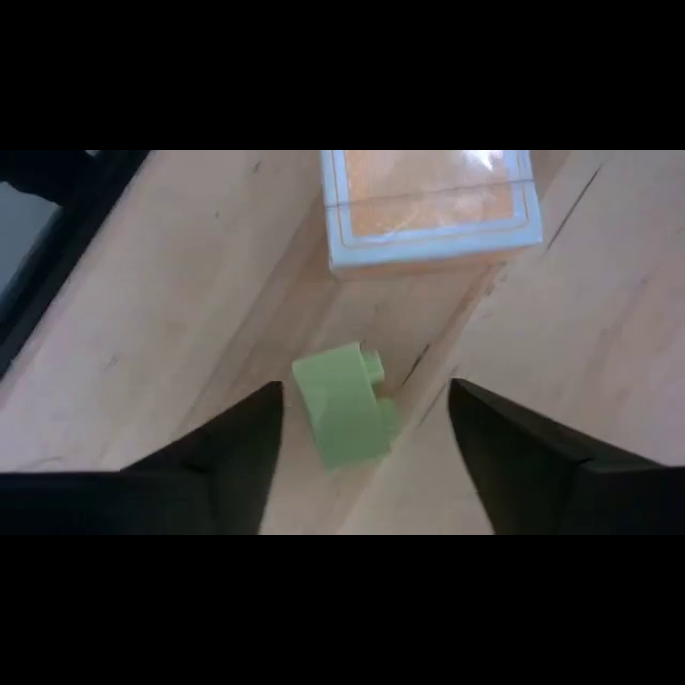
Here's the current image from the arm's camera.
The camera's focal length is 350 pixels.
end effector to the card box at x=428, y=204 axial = 0.9 inches.
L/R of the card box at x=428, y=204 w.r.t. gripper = Right.
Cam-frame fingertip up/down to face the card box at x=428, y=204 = Up.
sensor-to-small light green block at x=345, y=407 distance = 3.8 inches.
